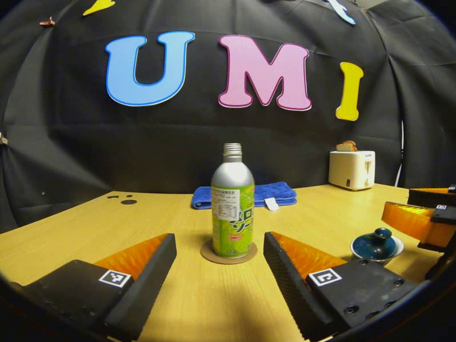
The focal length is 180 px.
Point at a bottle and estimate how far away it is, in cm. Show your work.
Pixel: (233, 181)
Edge pixels: (211, 200), (254, 200)
Apparent size = 254 - 211 = 43 px
Physical size ~ 6.1 cm
Depth = focal length * physical size / apparent size = 180 * 6.1 / 43 = 25.5 cm
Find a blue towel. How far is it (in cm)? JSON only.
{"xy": [276, 190], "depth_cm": 60.0}
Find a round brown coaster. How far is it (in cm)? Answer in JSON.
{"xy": [208, 251], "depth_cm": 27.0}
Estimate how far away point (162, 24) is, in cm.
53.7
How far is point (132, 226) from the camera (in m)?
0.365
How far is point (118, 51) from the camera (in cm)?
53.7
